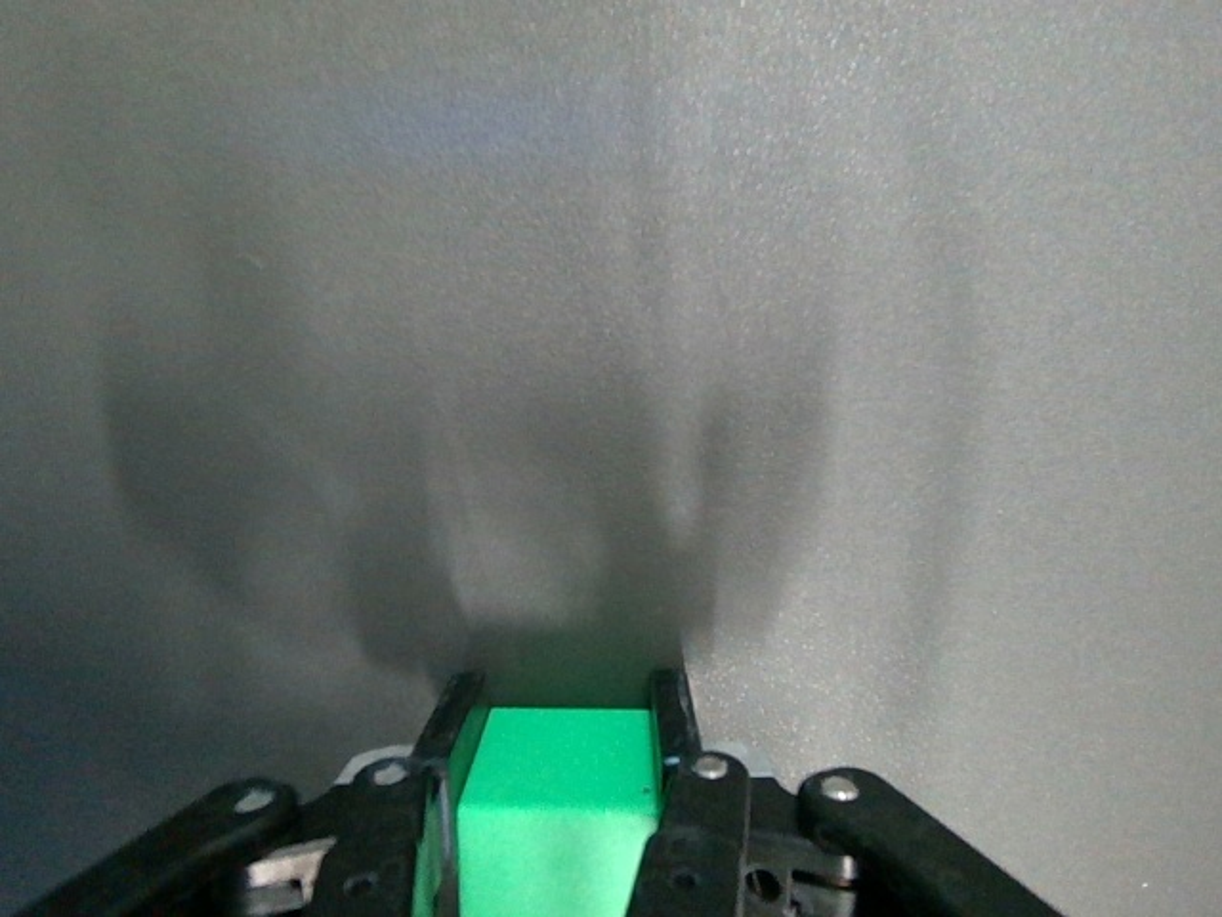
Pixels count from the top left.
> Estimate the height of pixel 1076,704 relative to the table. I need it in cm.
It's 0.0 centimeters up.
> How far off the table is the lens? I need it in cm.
It's 14.2 centimeters up.
